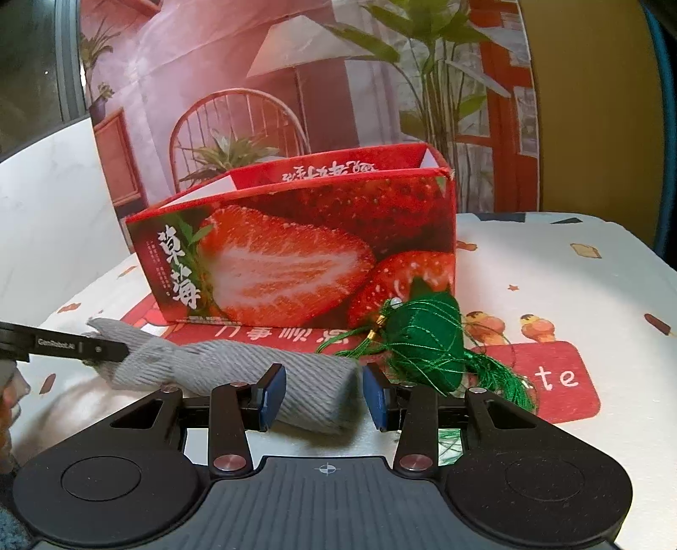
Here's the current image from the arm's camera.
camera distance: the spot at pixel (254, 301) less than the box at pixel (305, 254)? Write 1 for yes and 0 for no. 0
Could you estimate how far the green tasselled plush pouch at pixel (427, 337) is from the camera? That's 7.2 inches.
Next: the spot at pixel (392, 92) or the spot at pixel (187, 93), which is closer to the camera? The spot at pixel (392, 92), by the look of it.
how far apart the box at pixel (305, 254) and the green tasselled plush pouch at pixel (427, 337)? The distance is about 4.6 inches.
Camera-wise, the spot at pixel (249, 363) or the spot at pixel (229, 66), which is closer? The spot at pixel (249, 363), I think.
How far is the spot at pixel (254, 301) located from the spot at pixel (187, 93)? It's about 28.0 inches.
